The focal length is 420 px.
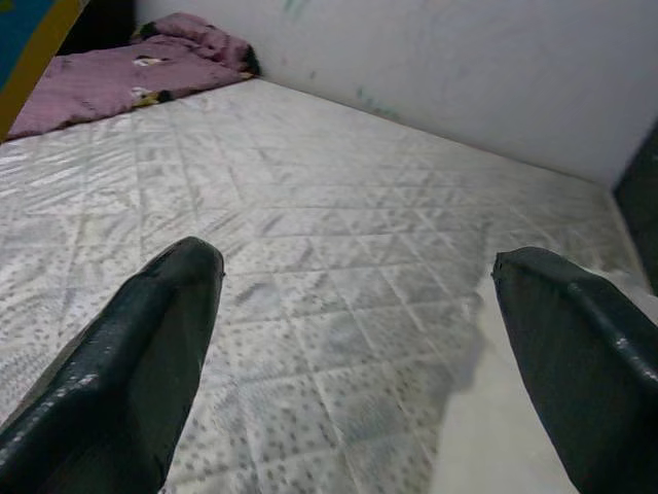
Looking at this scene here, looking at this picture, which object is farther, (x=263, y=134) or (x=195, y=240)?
(x=263, y=134)

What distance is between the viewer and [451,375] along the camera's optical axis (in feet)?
1.91

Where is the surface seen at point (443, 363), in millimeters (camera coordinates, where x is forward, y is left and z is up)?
(596, -161, -172)

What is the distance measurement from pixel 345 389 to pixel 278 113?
3.171ft

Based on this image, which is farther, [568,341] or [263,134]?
[263,134]

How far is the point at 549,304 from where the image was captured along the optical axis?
7.9 cm

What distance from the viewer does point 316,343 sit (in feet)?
1.92

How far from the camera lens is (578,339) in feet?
0.23

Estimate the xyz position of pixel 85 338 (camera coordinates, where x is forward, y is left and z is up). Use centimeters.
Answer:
(6.1, 3.5, -1.4)

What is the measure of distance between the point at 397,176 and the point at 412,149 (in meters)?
0.21

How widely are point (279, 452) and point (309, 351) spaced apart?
0.14m

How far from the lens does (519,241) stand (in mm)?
908

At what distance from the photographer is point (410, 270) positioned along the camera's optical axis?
0.76 meters

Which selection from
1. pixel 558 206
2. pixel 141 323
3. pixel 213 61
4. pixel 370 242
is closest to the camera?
pixel 141 323

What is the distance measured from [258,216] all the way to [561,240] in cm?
67.1

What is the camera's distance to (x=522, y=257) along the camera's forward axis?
92 mm

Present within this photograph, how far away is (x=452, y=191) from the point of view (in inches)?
41.38

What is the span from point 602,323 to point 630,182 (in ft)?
4.27

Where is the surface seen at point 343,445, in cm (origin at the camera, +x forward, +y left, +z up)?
(47.2, -1.6, -22.8)

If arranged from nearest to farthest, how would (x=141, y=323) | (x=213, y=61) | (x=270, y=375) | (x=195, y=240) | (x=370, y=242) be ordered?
1. (x=141, y=323)
2. (x=195, y=240)
3. (x=270, y=375)
4. (x=370, y=242)
5. (x=213, y=61)

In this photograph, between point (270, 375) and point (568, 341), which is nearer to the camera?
point (568, 341)

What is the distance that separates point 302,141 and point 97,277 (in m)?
0.68

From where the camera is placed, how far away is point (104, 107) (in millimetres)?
1066
